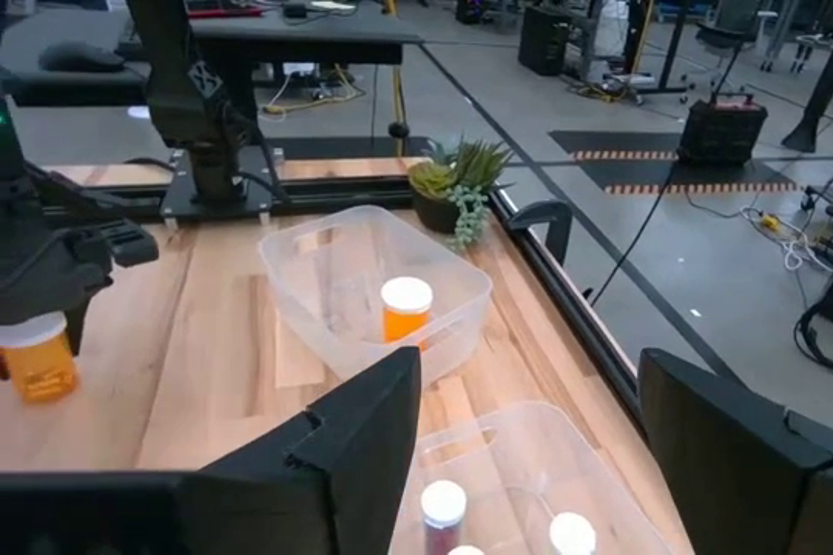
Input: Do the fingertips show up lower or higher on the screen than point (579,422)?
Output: higher
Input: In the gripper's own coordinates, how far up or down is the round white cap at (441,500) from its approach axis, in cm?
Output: down: 17.1 cm
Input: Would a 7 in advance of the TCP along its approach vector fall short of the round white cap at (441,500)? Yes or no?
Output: no
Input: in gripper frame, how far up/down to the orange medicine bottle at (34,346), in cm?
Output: down: 12.0 cm
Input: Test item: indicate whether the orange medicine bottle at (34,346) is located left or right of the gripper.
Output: left
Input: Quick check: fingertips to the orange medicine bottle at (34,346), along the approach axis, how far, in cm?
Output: ~23.2 cm
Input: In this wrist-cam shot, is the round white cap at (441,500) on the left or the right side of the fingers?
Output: left
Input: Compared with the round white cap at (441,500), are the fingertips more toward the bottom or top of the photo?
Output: top
